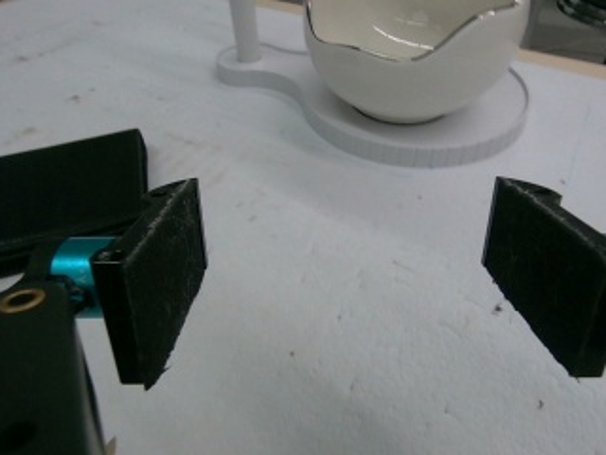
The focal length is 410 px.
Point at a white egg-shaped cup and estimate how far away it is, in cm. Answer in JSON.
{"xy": [396, 74], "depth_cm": 22.5}
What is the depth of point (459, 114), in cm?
28.4
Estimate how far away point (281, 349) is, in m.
0.180
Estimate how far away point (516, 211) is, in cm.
10.0
